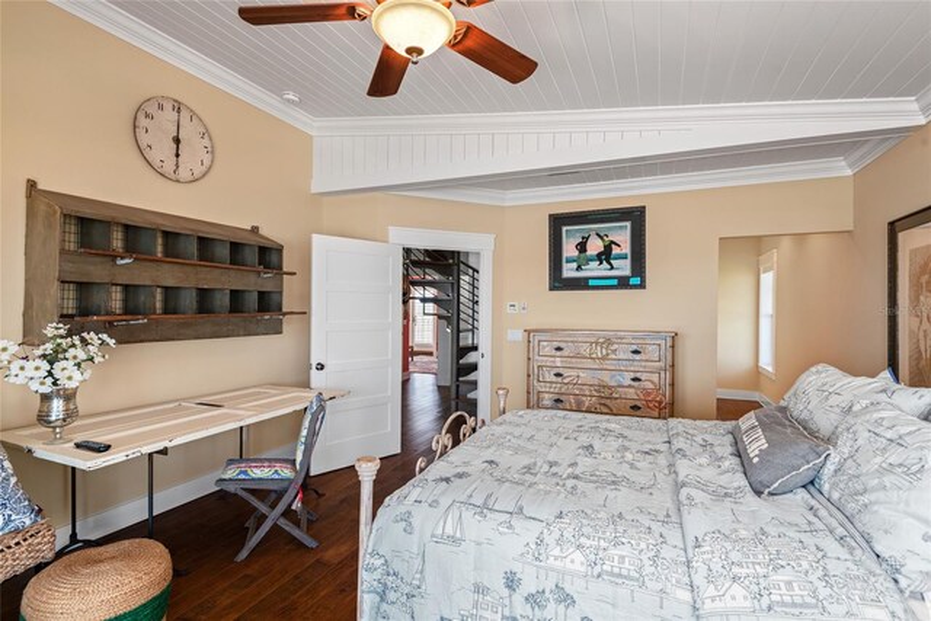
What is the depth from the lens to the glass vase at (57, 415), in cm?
205.9
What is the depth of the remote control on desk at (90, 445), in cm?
198.0
